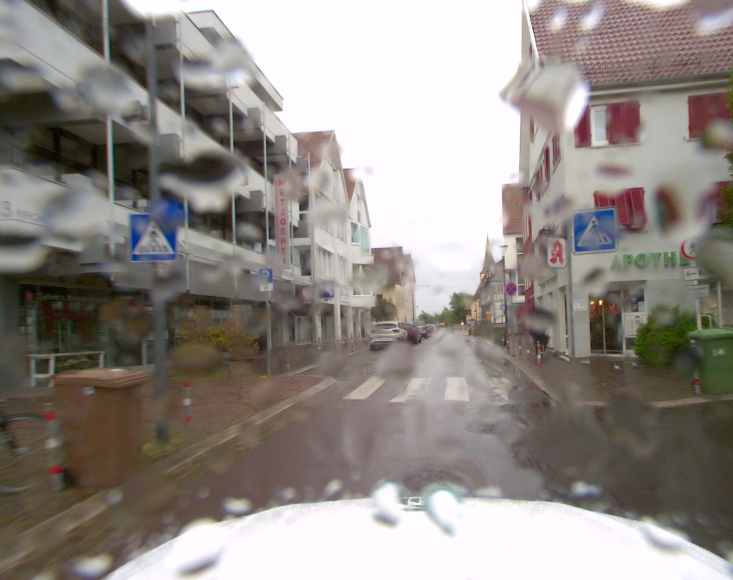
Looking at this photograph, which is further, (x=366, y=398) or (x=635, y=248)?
(x=635, y=248)

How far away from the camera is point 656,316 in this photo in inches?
489

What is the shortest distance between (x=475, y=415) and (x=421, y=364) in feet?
27.9

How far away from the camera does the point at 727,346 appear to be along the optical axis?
7.09 metres

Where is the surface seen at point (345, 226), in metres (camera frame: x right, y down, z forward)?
(-1.44, -4.96, 38.34)

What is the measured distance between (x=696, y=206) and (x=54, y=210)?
647 inches

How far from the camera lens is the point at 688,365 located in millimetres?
7354

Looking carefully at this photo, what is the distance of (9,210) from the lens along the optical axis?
32.9 ft

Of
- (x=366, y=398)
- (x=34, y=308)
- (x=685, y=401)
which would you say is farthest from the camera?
(x=34, y=308)

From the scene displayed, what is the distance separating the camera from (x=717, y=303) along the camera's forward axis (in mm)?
13009

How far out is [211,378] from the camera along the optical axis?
507 inches

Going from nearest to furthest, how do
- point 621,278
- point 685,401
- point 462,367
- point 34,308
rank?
point 685,401
point 34,308
point 621,278
point 462,367

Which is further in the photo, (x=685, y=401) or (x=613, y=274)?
(x=613, y=274)

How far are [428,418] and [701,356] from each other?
4761 millimetres

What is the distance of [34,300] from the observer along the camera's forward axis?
40.7 feet

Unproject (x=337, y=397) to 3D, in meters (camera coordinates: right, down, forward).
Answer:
(-0.55, 2.18, 9.57)

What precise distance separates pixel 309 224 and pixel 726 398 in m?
22.1

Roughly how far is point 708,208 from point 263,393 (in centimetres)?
1296

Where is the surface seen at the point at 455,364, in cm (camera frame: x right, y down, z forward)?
(313, 252, 1569)

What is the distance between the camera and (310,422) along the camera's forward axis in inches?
279

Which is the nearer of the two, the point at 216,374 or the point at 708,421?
the point at 708,421

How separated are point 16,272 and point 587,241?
1314 cm

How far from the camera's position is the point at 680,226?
1297cm
